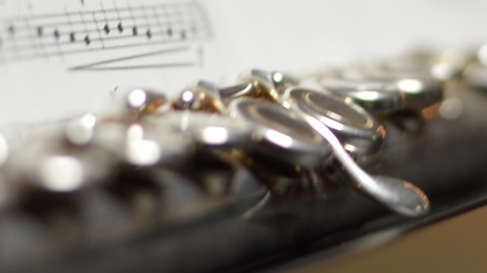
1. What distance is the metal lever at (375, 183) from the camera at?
It's roughly 7.1 inches from the lens.
